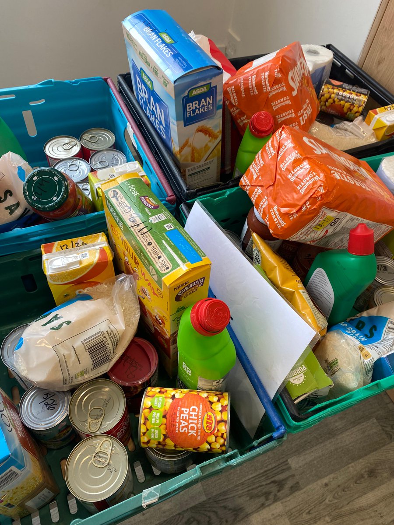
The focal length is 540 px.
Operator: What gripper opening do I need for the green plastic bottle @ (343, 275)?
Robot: Approximately 82mm.
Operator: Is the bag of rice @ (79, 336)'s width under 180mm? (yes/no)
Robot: Yes.
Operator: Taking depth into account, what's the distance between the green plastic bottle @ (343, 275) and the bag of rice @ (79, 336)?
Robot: Approximately 377mm.
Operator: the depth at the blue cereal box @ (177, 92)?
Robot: Approximately 796mm.
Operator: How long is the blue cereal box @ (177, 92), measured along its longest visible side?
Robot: Approximately 291mm.
